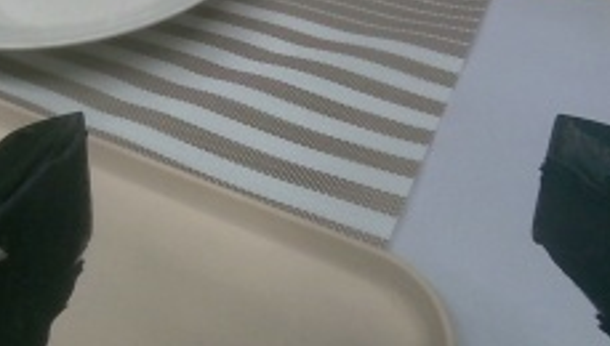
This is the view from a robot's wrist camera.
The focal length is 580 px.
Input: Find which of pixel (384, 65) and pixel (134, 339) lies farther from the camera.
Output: It's pixel (384, 65).
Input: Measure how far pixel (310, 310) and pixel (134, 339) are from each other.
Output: About 6.2cm.
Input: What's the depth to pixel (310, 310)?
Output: 21.0cm.
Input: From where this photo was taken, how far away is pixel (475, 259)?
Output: About 22.8cm.
